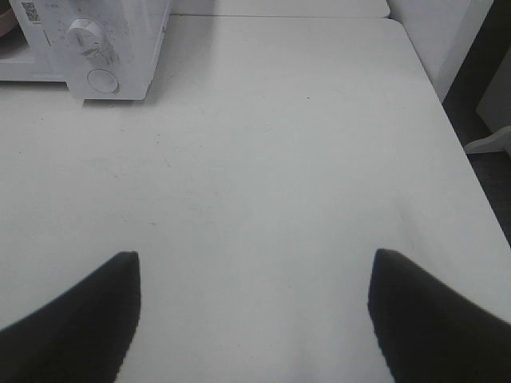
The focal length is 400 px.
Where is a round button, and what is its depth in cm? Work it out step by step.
Position in the image: (101, 80)
Edges: (88, 81), (117, 81)
Size in the image = 117 - 88 = 29 px
Real size ~ 3.6 cm
Distance = focal length * real size / size in the image = 400 * 3.6 / 29 = 49.7 cm
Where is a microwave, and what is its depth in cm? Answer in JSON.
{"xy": [98, 47], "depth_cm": 44.0}
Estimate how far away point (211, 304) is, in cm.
35.9
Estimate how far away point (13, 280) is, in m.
0.371
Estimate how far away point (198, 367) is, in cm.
32.5
